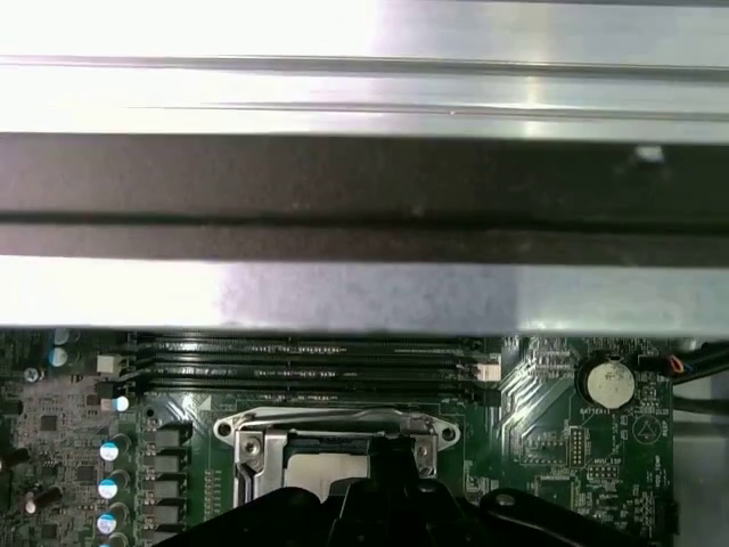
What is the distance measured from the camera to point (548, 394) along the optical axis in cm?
19.2

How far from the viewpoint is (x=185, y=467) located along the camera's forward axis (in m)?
0.190

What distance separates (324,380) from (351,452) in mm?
32

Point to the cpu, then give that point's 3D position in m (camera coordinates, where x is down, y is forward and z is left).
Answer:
(325, 465), at (0.075, 0.183, 0.015)

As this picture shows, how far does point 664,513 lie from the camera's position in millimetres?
189

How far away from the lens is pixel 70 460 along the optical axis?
191mm

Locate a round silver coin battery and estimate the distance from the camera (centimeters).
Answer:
(604, 386), 18.6 centimeters

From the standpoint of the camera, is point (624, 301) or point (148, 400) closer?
point (624, 301)

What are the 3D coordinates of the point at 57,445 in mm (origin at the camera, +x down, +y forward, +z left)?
(71, 191, 131)

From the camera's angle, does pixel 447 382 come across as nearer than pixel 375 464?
No

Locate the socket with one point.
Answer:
(336, 438)

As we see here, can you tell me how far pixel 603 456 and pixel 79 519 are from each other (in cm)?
22.5

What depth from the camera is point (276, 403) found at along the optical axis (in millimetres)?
191

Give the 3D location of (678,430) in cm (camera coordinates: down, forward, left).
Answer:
(7.0, 20.7, -14.6)

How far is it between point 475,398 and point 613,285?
78 mm

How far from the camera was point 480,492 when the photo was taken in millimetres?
190

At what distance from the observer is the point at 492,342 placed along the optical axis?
179mm

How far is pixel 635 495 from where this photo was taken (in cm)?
19.1

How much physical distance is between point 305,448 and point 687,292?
0.479 feet

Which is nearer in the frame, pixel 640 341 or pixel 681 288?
pixel 681 288
